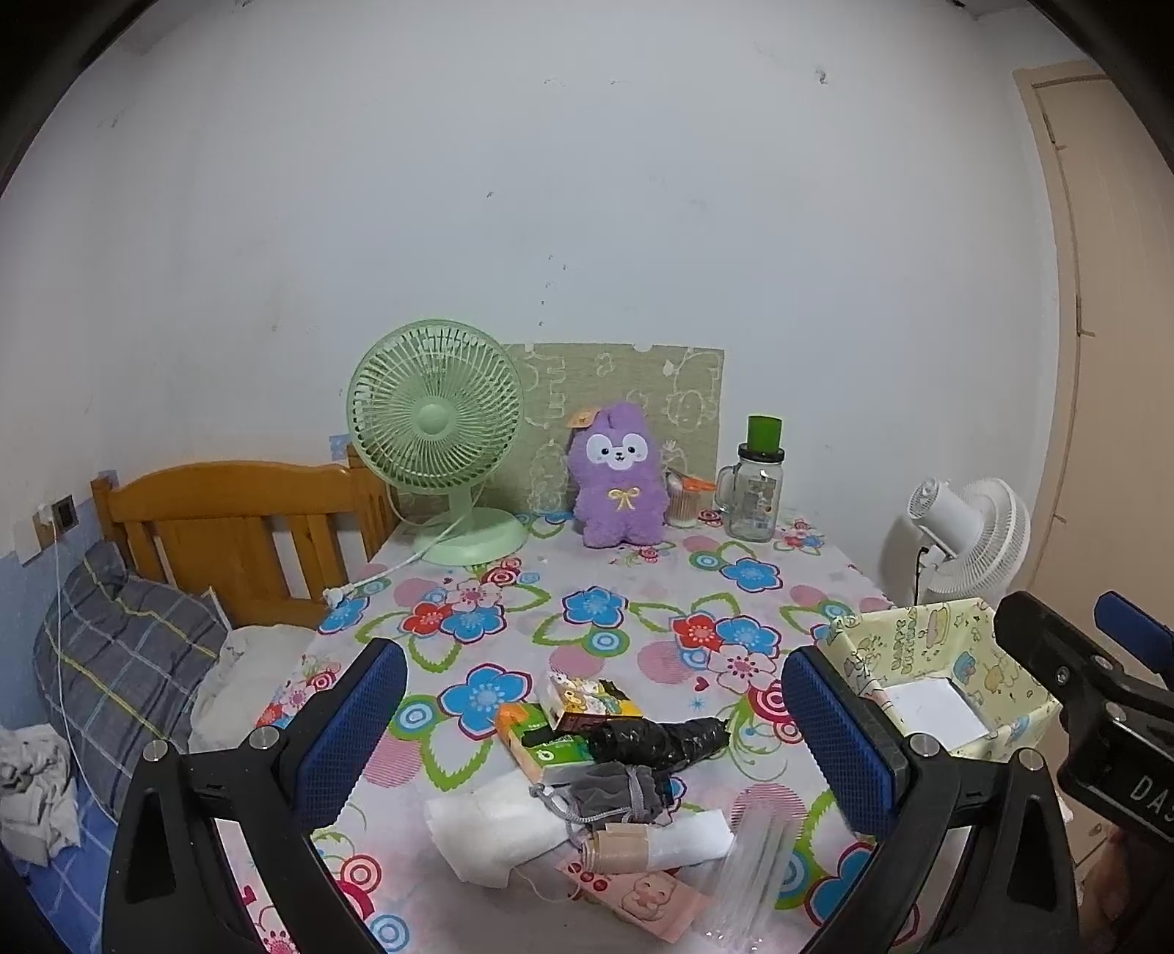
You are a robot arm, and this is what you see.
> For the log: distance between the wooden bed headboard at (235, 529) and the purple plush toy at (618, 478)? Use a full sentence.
The purple plush toy lies at a distance from the wooden bed headboard of about 77.2cm.
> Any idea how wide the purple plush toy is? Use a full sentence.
The true width of the purple plush toy is 14.4cm.
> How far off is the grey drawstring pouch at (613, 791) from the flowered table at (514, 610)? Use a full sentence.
The Euclidean distance from the flowered table to the grey drawstring pouch at (613, 791) measures 28.5cm.
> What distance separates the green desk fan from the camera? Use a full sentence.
The green desk fan is at a depth of 50.6cm.
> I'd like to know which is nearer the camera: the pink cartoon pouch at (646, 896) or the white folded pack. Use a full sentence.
When the pink cartoon pouch at (646, 896) and the white folded pack are compared by distance to the camera, the closer is the pink cartoon pouch.
